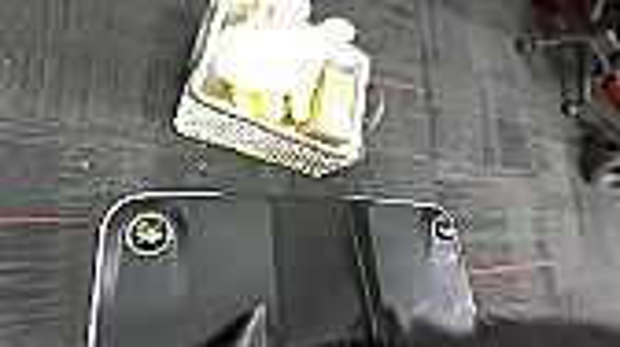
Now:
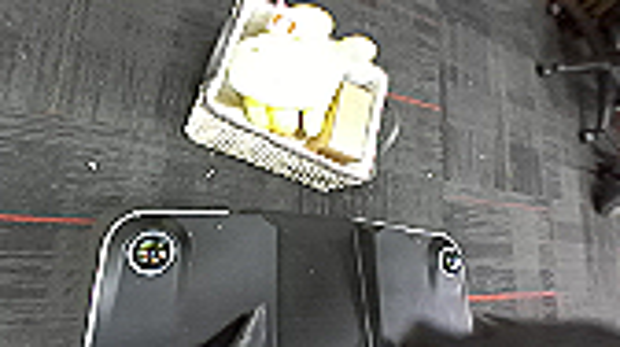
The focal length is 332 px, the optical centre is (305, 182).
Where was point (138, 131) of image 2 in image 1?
[127, 128]
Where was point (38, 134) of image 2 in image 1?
[28, 137]
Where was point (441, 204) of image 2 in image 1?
[432, 183]
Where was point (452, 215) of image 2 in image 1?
[444, 193]
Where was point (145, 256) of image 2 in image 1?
[143, 238]
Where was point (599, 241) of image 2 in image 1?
[590, 210]
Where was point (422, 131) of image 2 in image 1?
[408, 112]
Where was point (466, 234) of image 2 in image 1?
[460, 211]
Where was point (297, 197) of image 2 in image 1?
[289, 184]
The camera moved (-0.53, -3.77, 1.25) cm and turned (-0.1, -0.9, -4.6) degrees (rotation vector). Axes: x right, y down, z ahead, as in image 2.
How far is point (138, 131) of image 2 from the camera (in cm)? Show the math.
In image 1: (127, 128)
Lens distortion: small
Without the rotation = (127, 128) rotated by (0.1, 0.9, 4.6) degrees = (138, 114)
Shift in y = 114 - 131 = -17 px
Pixels from centre = 114 - 182 = -68 px
Depth = (focal length * move down - pixels from centre * move ahead) / shift = (332 * (-3.77) - (-68) * 1.25) / (-17) = (-1251.64 - (-85)) / (-17) = -1166.64 / (-17) = 68.6 cm
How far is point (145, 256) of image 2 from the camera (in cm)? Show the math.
In image 1: (143, 238)
Lens distortion: small
Without the rotation = (143, 238) rotated by (0.1, 0.9, 4.6) degrees = (146, 224)
Shift in y = 224 - 256 = -32 px
Pixels from centre = 224 - 182 = 42 px
Depth = (focal length * move down - pixels from centre * move ahead) / shift = (332 * (-3.77) - 42 * 1.25) / (-32) = (-1251.64 - 52.5) / (-32) = -1304.14 / (-32) = 40.8 cm
